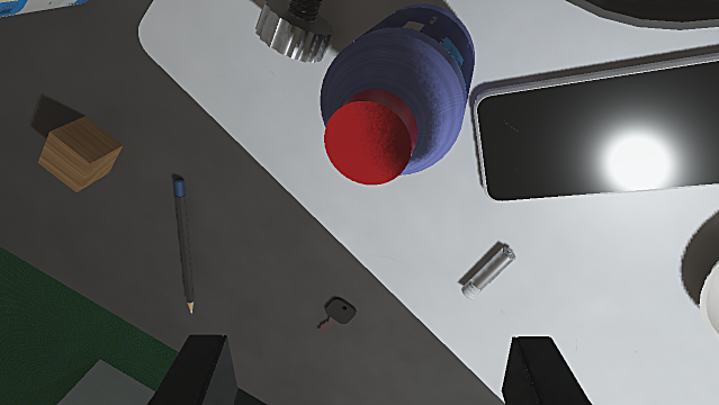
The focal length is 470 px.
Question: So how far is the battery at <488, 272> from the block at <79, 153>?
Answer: 11.2 inches

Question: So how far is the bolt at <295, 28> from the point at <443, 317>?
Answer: 8.9 inches

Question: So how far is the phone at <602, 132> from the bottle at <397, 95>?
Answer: 5.5 inches

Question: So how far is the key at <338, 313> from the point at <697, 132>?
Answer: 10.2 inches

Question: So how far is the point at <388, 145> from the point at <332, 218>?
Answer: 6.9 inches

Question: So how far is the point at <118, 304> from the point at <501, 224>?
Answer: 14.0 inches

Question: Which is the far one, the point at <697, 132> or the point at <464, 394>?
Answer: the point at <464, 394>

